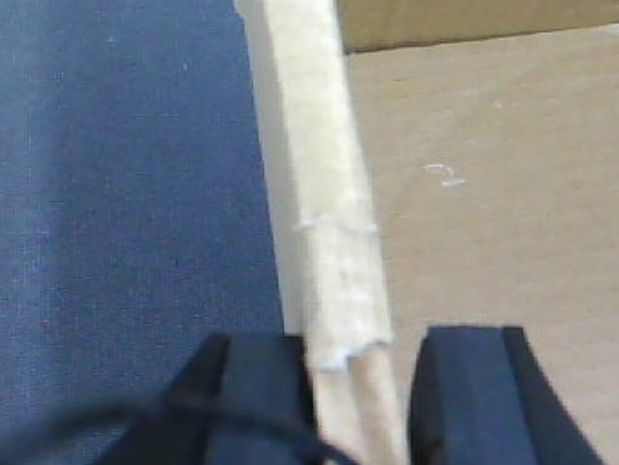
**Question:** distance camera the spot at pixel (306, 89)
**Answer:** 106 mm

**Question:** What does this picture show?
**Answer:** It shows a close-up of a cardboard box's edge covered with pale tape, with dark gripper fingers on either side of it and a blue surface to the left.

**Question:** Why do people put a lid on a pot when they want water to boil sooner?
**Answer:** A lid traps heat and steam, so the water warms up faster.

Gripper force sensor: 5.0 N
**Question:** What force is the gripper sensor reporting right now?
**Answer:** The gripper force sensor reads 5.0 N.

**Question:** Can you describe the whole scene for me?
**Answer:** A cardboard edge wrapped in pale, wrinkled tape runs down the middle of the view, with plain brown cardboard to its right and a dark blue, fabric-like surface to its left. Two dark gripper fingers reach in from the bottom, one on each side of the edge. A blurry dark cable-like strand crosses the lower left corner.

